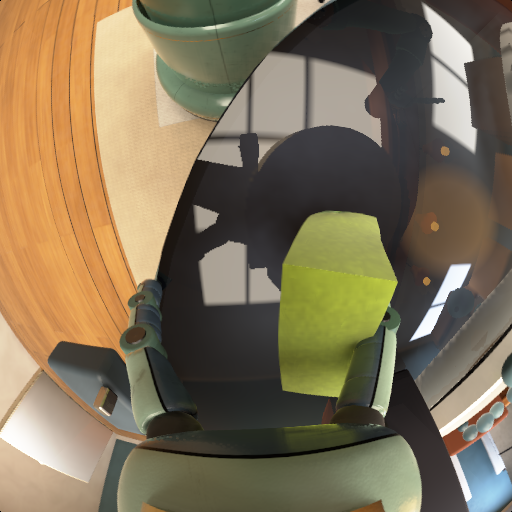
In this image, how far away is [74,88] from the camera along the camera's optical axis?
20.92 inches

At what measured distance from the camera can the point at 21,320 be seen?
1.19 meters

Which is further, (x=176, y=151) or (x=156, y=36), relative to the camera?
(x=176, y=151)

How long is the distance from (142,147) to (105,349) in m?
0.83

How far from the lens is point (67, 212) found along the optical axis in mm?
800

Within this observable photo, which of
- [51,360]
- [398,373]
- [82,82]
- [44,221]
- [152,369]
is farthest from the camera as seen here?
[44,221]

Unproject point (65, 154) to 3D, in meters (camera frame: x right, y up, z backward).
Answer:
(-0.905, 0.482, -0.672)

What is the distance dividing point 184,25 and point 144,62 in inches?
24.19

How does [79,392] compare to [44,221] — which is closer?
[79,392]

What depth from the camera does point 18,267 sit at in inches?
36.54

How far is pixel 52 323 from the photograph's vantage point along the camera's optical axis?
116.2 cm

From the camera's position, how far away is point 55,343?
1.28 meters

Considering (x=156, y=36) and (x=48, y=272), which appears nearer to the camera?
(x=156, y=36)

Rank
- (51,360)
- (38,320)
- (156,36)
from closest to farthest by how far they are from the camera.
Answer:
1. (51,360)
2. (156,36)
3. (38,320)

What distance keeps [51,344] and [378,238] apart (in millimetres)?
2496

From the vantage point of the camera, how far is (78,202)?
2.575 ft

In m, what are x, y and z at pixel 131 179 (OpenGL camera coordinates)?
(-0.508, 0.312, -0.752)

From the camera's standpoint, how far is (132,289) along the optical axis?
3.300ft

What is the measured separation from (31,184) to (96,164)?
0.56m

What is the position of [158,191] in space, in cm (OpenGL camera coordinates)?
(-38.8, 25.7, -78.3)

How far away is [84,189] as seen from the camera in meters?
0.76

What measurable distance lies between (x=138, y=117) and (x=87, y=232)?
0.61 meters

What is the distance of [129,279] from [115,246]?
187 mm
